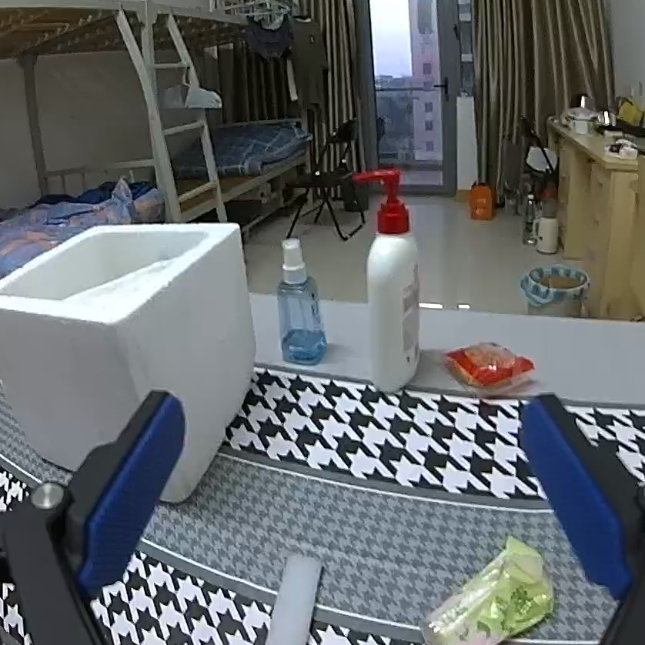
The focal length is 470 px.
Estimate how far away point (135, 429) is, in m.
0.09
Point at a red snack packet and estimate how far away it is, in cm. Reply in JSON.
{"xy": [490, 365], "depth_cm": 41.4}
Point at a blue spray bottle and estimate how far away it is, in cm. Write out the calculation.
Pixel: (299, 315)
Endpoints: (292, 236), (305, 364)
Size in the image = sqrt((305 - 292)^2 + (364 - 236)^2) = 129 px
True size: about 13.3 cm
Distance from the camera = focal length * true size / size in the image = 470 * 13.3 / 129 = 48.5 cm
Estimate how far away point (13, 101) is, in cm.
202.7
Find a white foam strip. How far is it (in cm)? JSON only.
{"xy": [290, 630], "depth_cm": 20.6}
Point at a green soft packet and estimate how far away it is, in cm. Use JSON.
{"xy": [494, 603], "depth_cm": 19.5}
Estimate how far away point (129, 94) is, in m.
2.97
